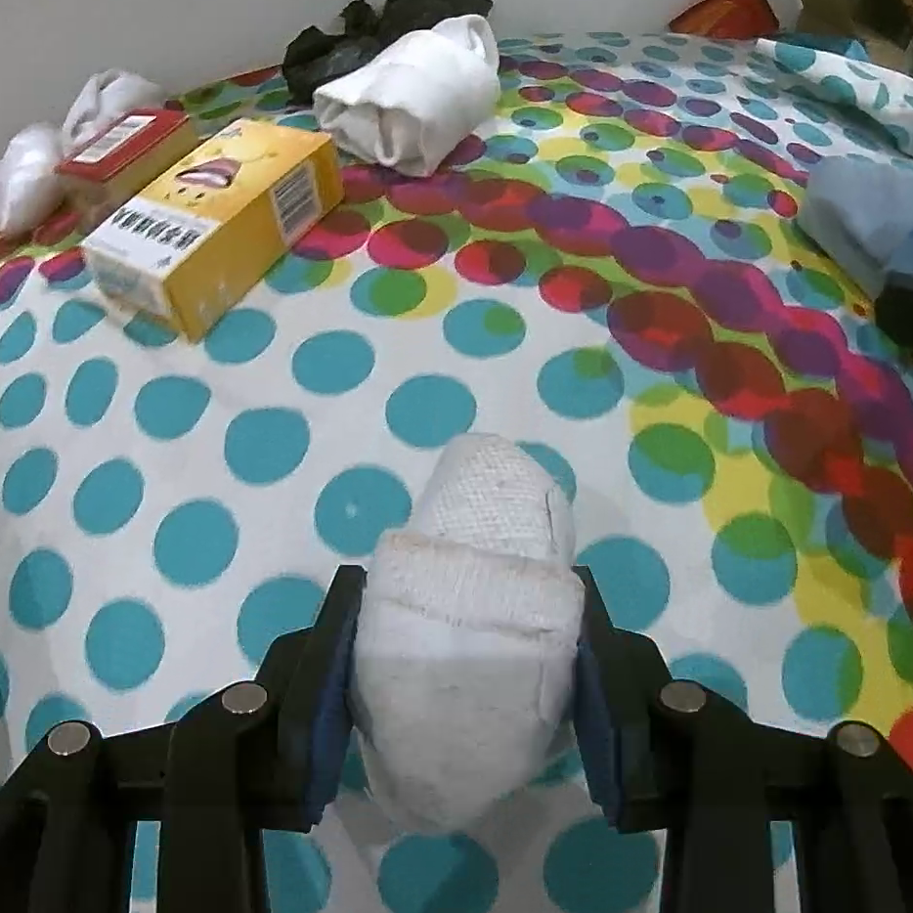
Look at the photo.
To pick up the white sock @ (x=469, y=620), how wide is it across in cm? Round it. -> My estimate is 4 centimeters.
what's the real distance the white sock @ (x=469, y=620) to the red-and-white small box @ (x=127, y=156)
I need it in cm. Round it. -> The distance is about 19 centimeters.
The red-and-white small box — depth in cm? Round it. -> Its depth is about 17 centimeters.
